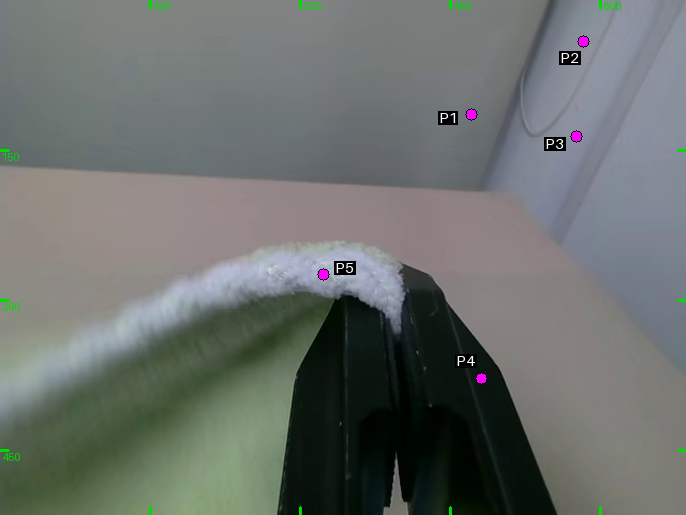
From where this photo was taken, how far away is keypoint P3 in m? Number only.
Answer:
0.681
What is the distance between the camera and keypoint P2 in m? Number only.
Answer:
0.649
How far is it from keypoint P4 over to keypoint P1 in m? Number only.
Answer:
0.845
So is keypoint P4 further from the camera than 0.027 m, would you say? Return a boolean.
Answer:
true
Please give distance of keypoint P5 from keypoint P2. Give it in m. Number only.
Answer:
0.763
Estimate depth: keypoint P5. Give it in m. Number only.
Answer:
0.082
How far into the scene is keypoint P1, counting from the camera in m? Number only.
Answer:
0.821
